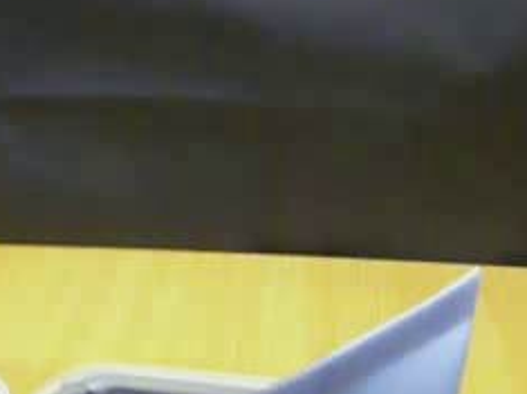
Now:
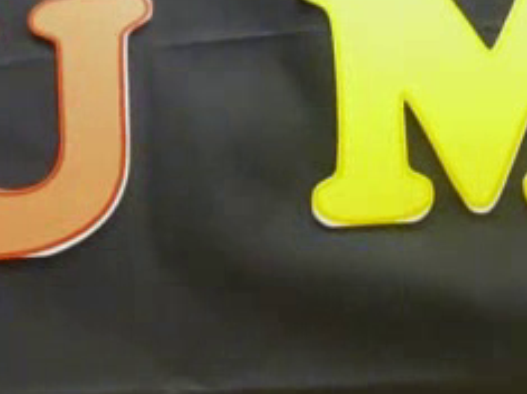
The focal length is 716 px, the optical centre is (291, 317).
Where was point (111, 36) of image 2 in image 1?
out of view
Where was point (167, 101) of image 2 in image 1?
out of view
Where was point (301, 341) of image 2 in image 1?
[79, 58]
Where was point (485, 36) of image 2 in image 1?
out of view
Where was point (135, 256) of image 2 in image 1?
out of view
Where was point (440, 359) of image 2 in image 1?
[219, 84]
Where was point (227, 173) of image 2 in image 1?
out of view
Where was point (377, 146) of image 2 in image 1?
out of view
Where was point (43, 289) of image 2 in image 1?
out of view
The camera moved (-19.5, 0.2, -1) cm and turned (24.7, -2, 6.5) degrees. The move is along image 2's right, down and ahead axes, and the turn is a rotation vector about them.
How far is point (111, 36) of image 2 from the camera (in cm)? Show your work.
Same point in image 1: out of view, so can't triangulate
Estimated depth ~ 61.7 cm
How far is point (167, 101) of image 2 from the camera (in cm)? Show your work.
Same point in image 1: out of view, so can't triangulate
Estimated depth ~ 63.0 cm
